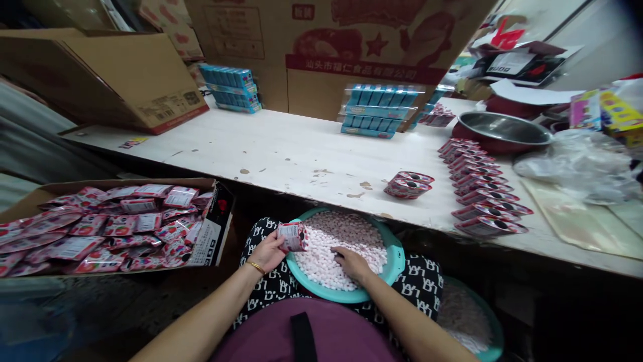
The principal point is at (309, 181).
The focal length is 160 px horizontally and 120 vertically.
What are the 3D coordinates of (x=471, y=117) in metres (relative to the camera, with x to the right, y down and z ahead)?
(0.645, -0.341, 0.633)

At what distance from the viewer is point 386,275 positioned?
1.342 feet

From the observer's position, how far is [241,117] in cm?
77.1

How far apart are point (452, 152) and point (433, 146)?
117mm

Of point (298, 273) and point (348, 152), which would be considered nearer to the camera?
point (298, 273)

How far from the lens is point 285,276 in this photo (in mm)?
386

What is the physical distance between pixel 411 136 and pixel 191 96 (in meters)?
0.994

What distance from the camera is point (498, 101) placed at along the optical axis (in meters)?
0.830

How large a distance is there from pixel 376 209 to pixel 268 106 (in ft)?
2.681

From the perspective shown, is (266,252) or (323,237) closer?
(266,252)

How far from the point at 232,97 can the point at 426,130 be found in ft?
3.041

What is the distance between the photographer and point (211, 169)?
1.670 feet

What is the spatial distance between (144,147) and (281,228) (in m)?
0.648

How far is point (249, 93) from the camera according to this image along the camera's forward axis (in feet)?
2.338

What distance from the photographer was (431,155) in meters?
0.599

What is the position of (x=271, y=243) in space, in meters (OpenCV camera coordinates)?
(-0.091, 0.189, 0.372)

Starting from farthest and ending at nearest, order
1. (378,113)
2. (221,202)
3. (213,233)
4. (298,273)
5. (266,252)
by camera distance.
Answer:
(378,113) > (221,202) > (213,233) > (298,273) > (266,252)

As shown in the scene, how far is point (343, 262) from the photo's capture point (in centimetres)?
42.8

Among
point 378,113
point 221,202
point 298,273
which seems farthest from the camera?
point 378,113

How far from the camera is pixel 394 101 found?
54.0cm

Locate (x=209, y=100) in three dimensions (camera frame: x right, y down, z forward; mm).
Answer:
(-567, -609, 889)

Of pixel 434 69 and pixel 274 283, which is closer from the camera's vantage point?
pixel 274 283

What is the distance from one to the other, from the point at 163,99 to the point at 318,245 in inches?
35.52
